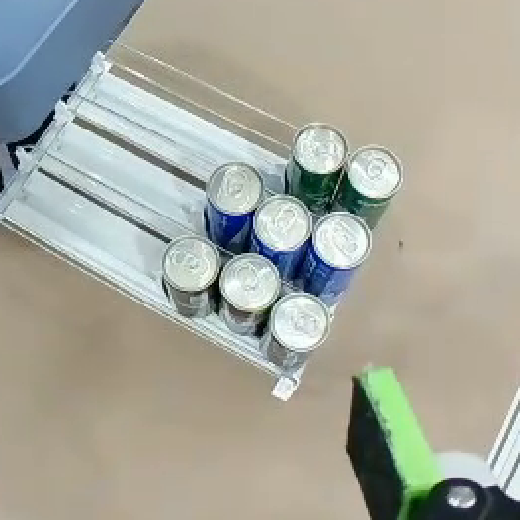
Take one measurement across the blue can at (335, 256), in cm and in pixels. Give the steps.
Real span ≈ 4.5 cm
Edge pixels: (311, 244), (357, 267)
Span in the image = sqrt((357 - 311)^2 + (267 - 244)^2) = 51 px
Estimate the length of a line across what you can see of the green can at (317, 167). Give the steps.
Real span ≈ 4.8 cm
Edge pixels: (289, 161), (340, 173)
Span in the image = sqrt((340 - 289)^2 + (173 - 161)^2) = 52 px
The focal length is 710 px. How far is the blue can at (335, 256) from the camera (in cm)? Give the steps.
Distance = focal length * real span / span in the image = 710 * 4.5 / 51 = 62.6 cm
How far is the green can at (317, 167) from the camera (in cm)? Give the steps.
Distance = focal length * real span / span in the image = 710 * 4.8 / 52 = 65.5 cm
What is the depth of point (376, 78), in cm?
81.9
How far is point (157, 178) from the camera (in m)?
0.778
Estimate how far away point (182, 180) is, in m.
0.774
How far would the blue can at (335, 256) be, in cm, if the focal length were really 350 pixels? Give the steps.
Distance = focal length * real span / span in the image = 350 * 4.5 / 51 = 30.9 cm
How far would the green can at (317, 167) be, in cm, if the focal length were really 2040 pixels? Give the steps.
Distance = focal length * real span / span in the image = 2040 * 4.8 / 52 = 188.3 cm
